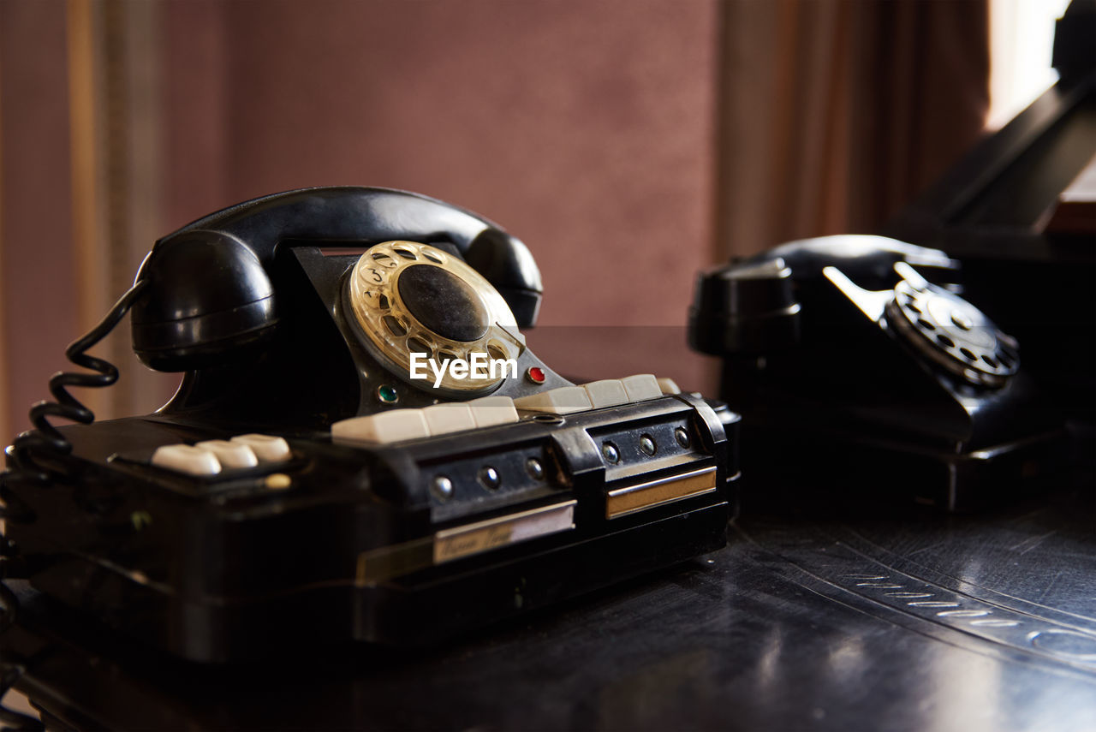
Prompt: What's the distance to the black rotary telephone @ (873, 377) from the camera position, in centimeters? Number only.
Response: 75.8

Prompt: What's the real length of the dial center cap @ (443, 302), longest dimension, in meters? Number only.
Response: 0.045

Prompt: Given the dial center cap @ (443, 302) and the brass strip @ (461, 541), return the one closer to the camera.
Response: brass strip

